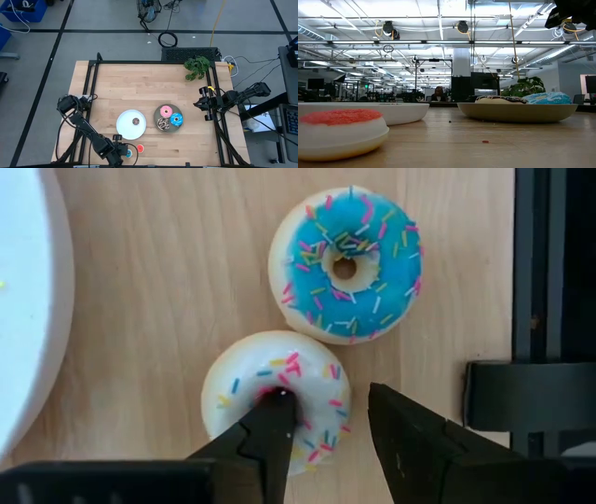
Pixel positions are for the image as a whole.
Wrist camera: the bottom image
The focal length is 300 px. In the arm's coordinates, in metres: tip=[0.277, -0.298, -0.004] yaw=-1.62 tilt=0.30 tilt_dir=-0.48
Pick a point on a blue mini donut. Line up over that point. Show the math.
Blue mini donut: pixel (345, 262)
Spot straight below the gripper: (328, 391)
Gap right in the picture ≈ 0.004 m
Gap up in the picture ≈ 0.045 m
Picture right, in the arm's axes = (cos(yaw), sin(yaw)) = (cos(-1.62), sin(-1.62)) = (-0.049, -0.999)
Picture up, in the arm's axes = (-sin(yaw), cos(yaw)) = (0.999, -0.049)
Move = gap right × picture right + gap up × picture up = 0.004 × (-0.049, -0.999) + 0.045 × (0.999, -0.049) = (0.045, -0.006) m
New position = tip + move = (0.277, -0.298) + (0.045, -0.006) = (0.322, -0.304) m
Length of the move = √(0.045² + (-0.006)²) = 0.045 m
Already lined up (within 0.02 m)? 0.045 ≥ 0.02, so no
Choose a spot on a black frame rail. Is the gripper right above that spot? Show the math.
Black frame rail: pixel (549, 280)
Spot straight below the gripper: (328, 391)
Gap right in the picture ≈ 0.086 m
Gap up in the picture ≈ 0.040 m
Picture right, in the arm's axes = (cos(yaw), sin(yaw)) = (cos(-1.62), sin(-1.62)) = (-0.049, -0.999)
Picture up, in the arm's axes = (-sin(yaw), cos(yaw)) = (0.999, -0.049)
Move = gap right × picture right + gap up × picture up = 0.086 × (-0.049, -0.999) + 0.040 × (0.999, -0.049) = (0.036, -0.088) m
New position = tip + move = (0.277, -0.298) + (0.036, -0.088) = (0.313, -0.386) m
Length of the move = √(0.036² + (-0.088)²) = 0.095 m
Lined up (within 0.02 m)? 0.095 ≥ 0.02, so no
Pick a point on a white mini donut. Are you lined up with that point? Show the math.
White mini donut: pixel (321, 392)
Spot straight below the gripper: (328, 391)
Gap right in the picture ≈ -0.005 m
Gap up in the picture ≈ 0.003 m
Picture right, in the arm's axes = (cos(yaw), sin(yaw)) = (cos(-1.62), sin(-1.62)) = (-0.049, -0.999)
Picture up, in the arm's axes = (-sin(yaw), cos(yaw)) = (0.999, -0.049)
Move = gap right × picture right + gap up × picture up = -0.005 × (-0.049, -0.999) + 0.003 × (0.999, -0.049) = (0.003, 0.005) m
New position = tip + move = (0.277, -0.298) + (0.003, 0.005) = (0.280, -0.293) m
Length of the move = √(0.003² + 0.005²) = 0.006 m
Lined up (within 0.02 m)? 0.006 < 0.02, so yes
